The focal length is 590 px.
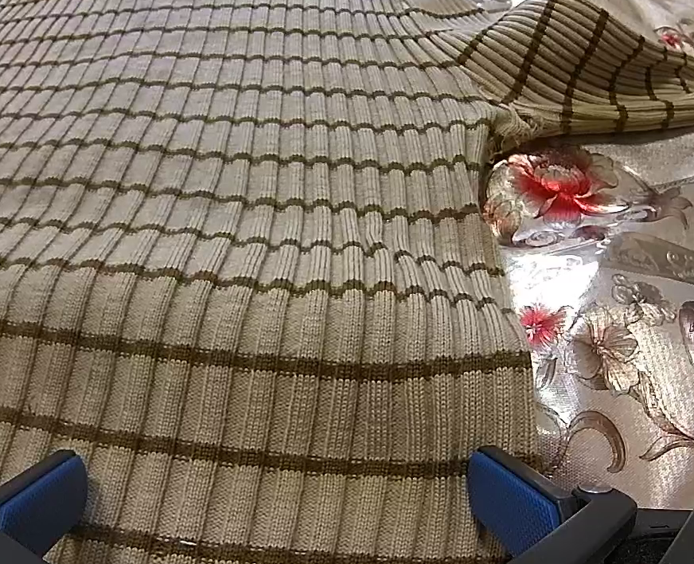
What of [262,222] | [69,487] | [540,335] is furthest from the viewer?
[262,222]

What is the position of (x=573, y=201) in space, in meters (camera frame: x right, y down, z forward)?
(0.100, -0.036, 0.246)

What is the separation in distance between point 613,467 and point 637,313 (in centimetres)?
5.6

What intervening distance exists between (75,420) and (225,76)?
18.9 centimetres

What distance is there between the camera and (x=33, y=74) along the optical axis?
0.284 metres

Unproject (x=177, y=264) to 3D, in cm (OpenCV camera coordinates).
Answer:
(-5.5, -0.6, 18.7)

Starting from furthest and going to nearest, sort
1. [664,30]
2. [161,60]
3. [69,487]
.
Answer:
[664,30]
[161,60]
[69,487]

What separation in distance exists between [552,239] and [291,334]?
0.119 m

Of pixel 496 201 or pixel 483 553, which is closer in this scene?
pixel 483 553

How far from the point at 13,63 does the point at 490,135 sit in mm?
266

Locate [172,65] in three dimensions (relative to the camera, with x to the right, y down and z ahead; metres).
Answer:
(-0.088, -0.113, 0.283)

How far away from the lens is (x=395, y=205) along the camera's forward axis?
226 millimetres

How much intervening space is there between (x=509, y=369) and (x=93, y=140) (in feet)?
0.638

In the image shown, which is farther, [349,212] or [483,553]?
[349,212]

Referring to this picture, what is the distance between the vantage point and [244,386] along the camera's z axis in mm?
164

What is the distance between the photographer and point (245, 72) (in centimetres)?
28.0

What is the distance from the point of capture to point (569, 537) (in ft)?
0.244

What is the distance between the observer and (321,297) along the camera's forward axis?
0.182 meters

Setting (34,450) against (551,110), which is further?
(551,110)

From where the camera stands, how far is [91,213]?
0.205 meters

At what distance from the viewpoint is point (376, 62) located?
29.1 cm

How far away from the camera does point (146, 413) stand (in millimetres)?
158

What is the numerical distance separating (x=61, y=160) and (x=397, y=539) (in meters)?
0.198
